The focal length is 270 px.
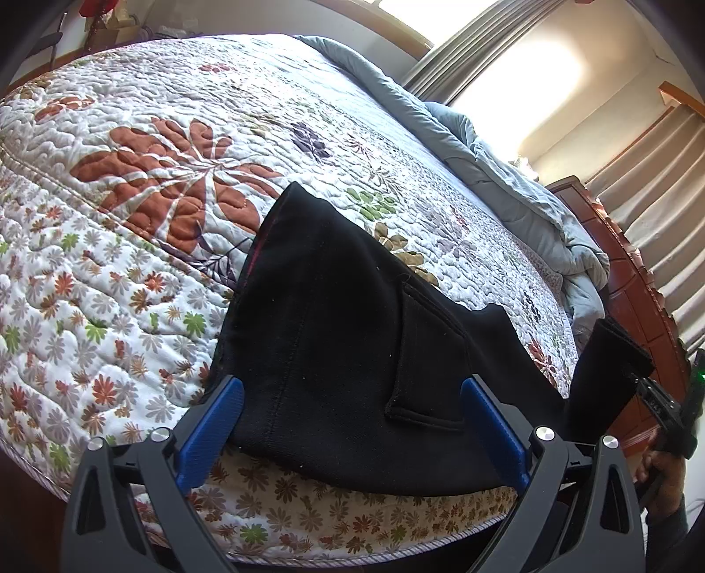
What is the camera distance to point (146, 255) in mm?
126

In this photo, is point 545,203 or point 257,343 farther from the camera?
point 545,203

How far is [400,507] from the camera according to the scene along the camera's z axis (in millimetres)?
142

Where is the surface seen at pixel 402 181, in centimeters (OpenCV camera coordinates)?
(9.2, -21.2, 44.9)

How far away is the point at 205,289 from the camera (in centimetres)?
14.6

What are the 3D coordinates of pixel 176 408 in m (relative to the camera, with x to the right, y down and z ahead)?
(-0.083, 0.052, 0.101)

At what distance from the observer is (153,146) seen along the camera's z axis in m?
0.152

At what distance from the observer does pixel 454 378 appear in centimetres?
20.1

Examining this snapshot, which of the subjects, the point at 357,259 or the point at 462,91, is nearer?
the point at 357,259

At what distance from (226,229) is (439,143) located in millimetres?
1035

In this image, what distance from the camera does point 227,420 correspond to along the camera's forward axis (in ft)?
0.285

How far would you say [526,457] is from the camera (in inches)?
2.29

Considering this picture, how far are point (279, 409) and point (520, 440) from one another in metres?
0.096

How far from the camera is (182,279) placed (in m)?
0.138

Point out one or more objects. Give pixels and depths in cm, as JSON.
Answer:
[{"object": "floral quilt", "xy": [146, 185], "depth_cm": 13.9}]

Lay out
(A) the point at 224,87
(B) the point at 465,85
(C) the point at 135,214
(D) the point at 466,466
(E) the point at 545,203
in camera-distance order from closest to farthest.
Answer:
(C) the point at 135,214, (D) the point at 466,466, (A) the point at 224,87, (E) the point at 545,203, (B) the point at 465,85

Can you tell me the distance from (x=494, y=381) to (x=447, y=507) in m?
0.153

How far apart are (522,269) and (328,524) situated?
2.676 ft
